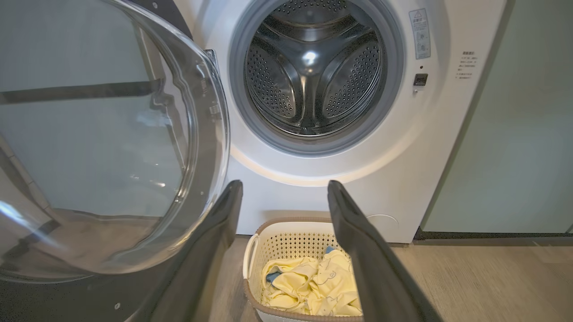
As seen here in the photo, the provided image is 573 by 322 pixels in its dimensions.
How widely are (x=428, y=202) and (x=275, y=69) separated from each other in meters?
0.479

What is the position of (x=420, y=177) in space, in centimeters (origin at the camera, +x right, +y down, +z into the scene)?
(30.7, 4.8, 49.7)

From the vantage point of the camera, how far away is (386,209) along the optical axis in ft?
1.840

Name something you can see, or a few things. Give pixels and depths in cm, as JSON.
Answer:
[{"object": "shiny steel drum", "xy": [309, 89], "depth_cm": 46.0}]

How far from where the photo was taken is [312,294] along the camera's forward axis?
18.68 inches

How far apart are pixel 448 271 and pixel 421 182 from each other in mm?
291

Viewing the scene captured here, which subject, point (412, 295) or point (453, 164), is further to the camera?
point (453, 164)

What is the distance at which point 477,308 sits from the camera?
0.492m

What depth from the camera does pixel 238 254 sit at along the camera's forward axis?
0.652m

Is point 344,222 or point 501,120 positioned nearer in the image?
point 344,222

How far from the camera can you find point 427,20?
1.143 ft

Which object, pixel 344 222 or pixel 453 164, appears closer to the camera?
pixel 344 222

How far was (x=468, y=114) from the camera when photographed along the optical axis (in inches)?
16.12

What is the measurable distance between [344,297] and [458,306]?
0.319m

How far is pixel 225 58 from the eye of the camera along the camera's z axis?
0.415m

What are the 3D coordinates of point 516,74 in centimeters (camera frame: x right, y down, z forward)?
(40.6, -14.6, 36.1)

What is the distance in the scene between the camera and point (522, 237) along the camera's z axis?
0.597 metres

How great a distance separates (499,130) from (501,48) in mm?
164
